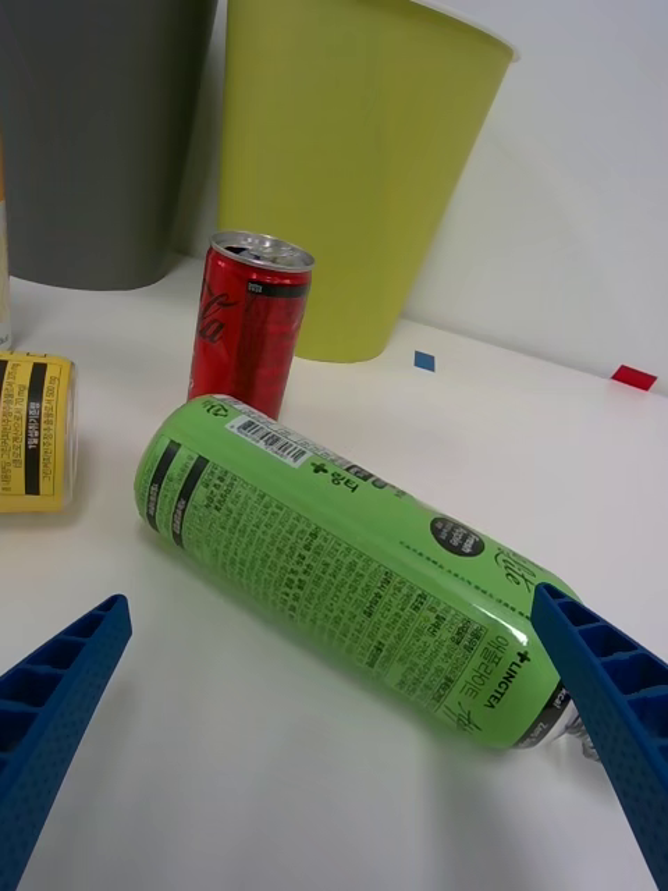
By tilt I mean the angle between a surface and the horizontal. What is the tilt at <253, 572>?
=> 88°
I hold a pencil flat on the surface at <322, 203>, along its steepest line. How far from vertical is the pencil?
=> 4°
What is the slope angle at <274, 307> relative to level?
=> 89°
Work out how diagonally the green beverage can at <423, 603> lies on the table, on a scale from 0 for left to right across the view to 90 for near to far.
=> 29°
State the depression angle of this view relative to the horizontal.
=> 32°
